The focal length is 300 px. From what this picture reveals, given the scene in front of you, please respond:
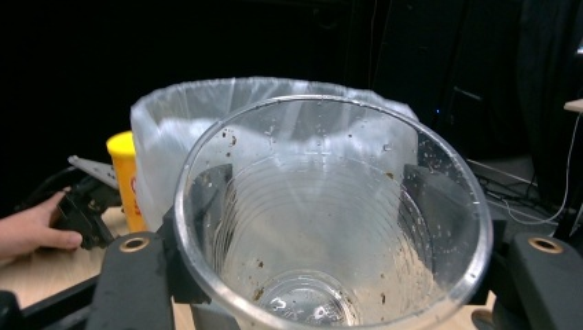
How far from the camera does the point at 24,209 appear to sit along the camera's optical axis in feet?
1.374

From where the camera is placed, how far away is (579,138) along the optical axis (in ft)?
4.969

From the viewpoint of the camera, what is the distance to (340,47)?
1.527 m

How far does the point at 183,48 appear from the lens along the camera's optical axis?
1163 mm

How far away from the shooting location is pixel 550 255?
0.065 meters

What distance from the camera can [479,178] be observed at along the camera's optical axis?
209.0cm

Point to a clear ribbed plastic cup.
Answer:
(333,222)

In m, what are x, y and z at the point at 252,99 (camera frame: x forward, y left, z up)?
(0.379, 0.048, 0.084)

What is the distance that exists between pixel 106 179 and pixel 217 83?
0.738ft

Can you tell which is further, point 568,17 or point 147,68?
point 568,17

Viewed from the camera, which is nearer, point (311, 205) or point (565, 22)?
point (311, 205)

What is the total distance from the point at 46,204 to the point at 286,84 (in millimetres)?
379

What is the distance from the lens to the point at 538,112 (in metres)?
1.675

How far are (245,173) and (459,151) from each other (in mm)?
2060

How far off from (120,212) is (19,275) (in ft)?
0.537

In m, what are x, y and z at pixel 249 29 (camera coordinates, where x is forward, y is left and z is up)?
(1.297, 0.178, 0.595)

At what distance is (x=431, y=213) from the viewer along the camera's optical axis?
0.102 meters
